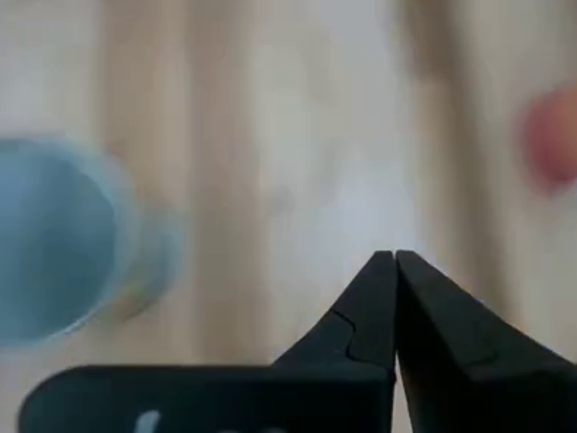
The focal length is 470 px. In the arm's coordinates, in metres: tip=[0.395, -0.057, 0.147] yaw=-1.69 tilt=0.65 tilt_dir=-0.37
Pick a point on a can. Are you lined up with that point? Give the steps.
Can: at (29, 248)
Going straight down, the gripper lands at: (316, 302)
Offset right in the picture ≈ -0.101 m
Offset up in the picture ≈ 0.010 m
Picture right, in the arm's axes = (cos(yaw), sin(yaw)) = (cos(-1.69), sin(-1.69)) = (-0.119, -0.993)
Picture up, in the arm's axes = (-sin(yaw), cos(yaw)) = (0.993, -0.119)
Move = offset right * picture right + offset up * picture up = -0.101 * (-0.119, -0.993) + 0.010 * (0.993, -0.119) = (0.022, 0.099) m
Goal = tip + move = (0.395, -0.057) + (0.022, 0.099) = (0.417, 0.042) m
Distance to move = sqrt(0.022^2 + 0.099^2) = 0.101 m
Lined up (within 0.02 m)? 0.101 >= 0.02, so no
